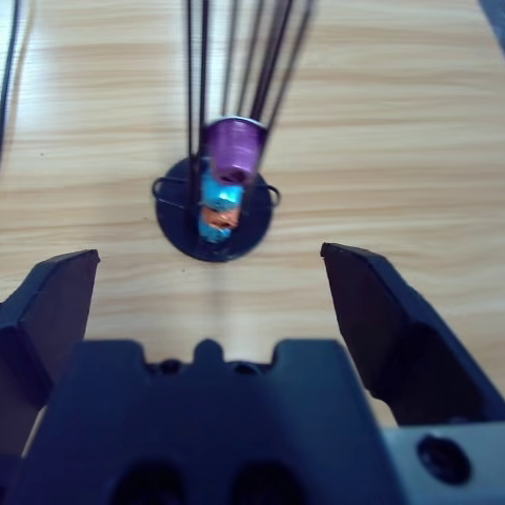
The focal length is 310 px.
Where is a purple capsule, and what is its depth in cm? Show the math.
Pixel: (235, 137)
Edge pixels: (231, 184), (238, 118)
Size in pixels = √((238 - 231)² + (184 - 118)²) = 66 px
Real size ≈ 3.3 cm
Depth = focal length × real size / size in pixels = 310 × 3.3 / 66 = 15.5 cm
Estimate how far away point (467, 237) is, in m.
0.308
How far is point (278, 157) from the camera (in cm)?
31.8
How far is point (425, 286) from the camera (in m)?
0.292
